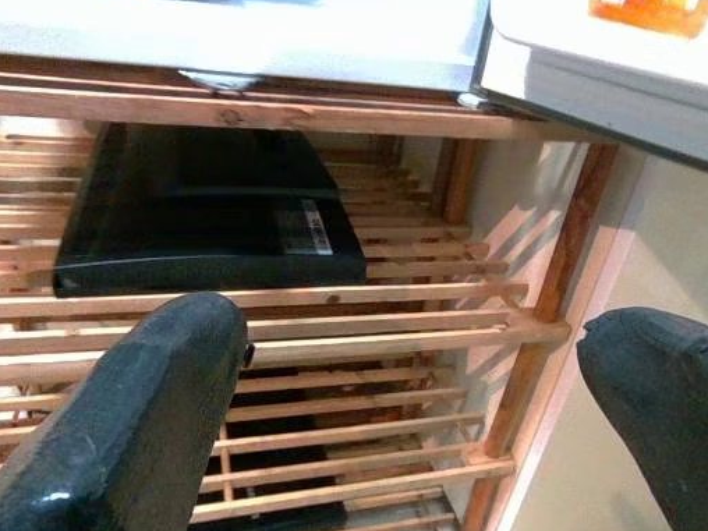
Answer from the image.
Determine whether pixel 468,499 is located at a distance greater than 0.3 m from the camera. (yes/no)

Yes

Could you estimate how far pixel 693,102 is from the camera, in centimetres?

Roughly 26.9 cm from the viewpoint.

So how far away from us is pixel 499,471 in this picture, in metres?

About 0.637 m from the camera.

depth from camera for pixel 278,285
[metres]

Close to 0.523 m.

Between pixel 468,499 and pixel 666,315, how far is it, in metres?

Roughly 0.727 m.

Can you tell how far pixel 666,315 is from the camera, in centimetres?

Somewhere near 8.5 cm.

